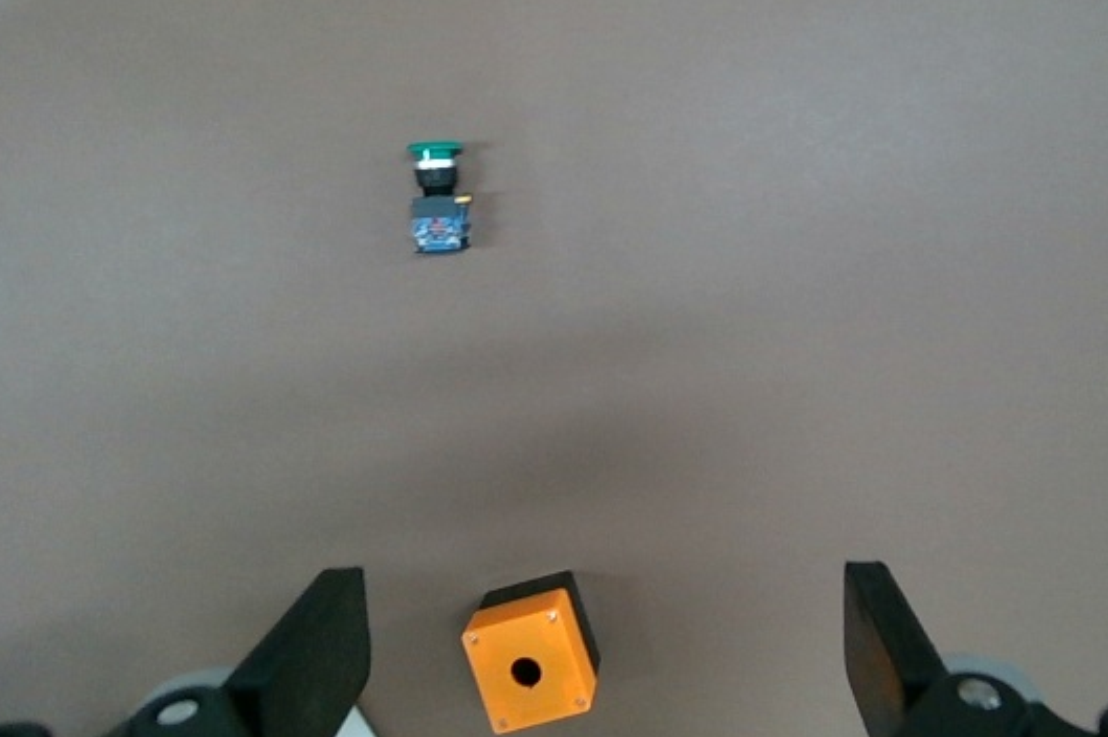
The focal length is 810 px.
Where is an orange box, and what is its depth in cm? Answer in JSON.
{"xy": [533, 650], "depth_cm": 56.2}
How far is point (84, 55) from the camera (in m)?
0.607
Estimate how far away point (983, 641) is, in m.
0.610
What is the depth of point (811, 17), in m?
0.576
